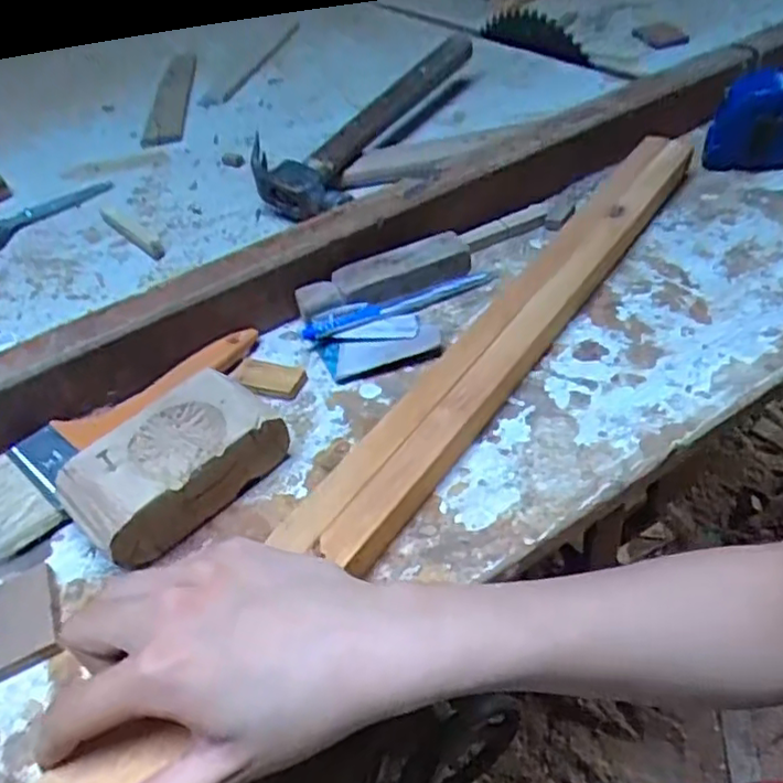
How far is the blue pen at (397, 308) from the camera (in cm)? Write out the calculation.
Edge pixels: (301, 333), (494, 274)
Physical size across the line of sight ≈ 13.0 cm
Apparent size = √((494 − 301)² + (333 − 274)²) = 202 px
Focal length ≈ 690 px
Distance = focal length × physical size ÷ apparent size = 690 × 13.0 ÷ 202 = 44.4 cm
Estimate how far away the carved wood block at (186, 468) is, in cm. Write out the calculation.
Edge pixels: (84, 532), (259, 397)
Physical size across the line of sight ≈ 11.2 cm
Apparent size = √((259 − 84)² + (532 − 397)²) = 221 px
Distance = focal length × physical size ÷ apparent size = 690 × 11.2 ÷ 221 = 35.0 cm
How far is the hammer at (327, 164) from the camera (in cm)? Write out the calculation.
Edge pixels: (251, 163), (472, 54)
Physical size across the line of sight ≈ 22.5 cm
Apparent size = √((472 − 251)² + (163 − 54)²) = 246 px
Distance = focal length × physical size ÷ apparent size = 690 × 22.5 ÷ 246 = 63.1 cm
